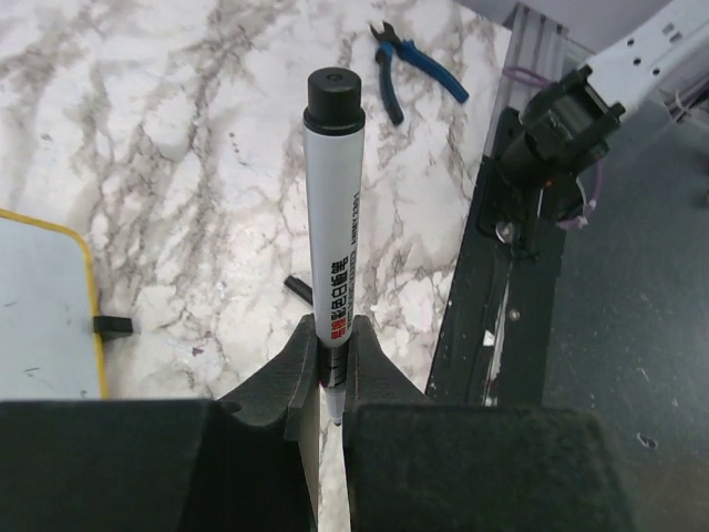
Q1. From the camera, how far is the spot at pixel [285, 244] (cm)? Number only.
A1. 42.6

Q2. Along the camera's depth axis, how much farther is the spot at pixel [632, 369] than the spot at pixel [184, 220] (cm)? Number only.
A2. 8.6

Q3. Quick one: the spot at pixel [245, 45] nearer the lens than the spot at pixel [38, 391]? Return a boolean.
A3. false

Q4. The spot at pixel [545, 357] is it farther from camera than the spot at pixel [671, 91]? Return a boolean.
A4. false

Q5. How distant is the spot at pixel [632, 369] from the spot at pixel [545, 357] (cm)? Number only.
A5. 11.8

